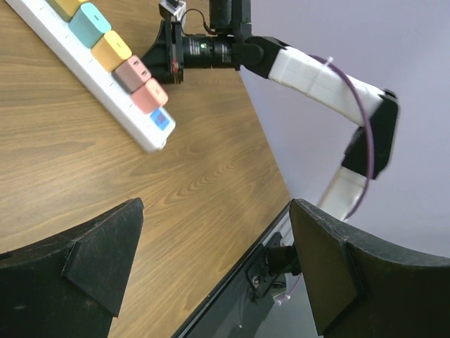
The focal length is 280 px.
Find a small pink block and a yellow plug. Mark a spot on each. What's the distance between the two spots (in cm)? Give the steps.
Small pink block: pixel (149, 98), depth ≈ 44.4 cm
Yellow plug: pixel (110, 51), depth ≈ 40.2 cm
Difference across the image ≈ 7.5 cm
Depth difference = 44.4 - 40.2 = 4.2 cm
Straight-line distance = √(difference across the image² + depth difference²) = √(7.5² + 4.2²) = 8.6 cm
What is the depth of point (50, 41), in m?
0.381
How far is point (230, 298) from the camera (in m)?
0.536
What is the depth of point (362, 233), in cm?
9.4
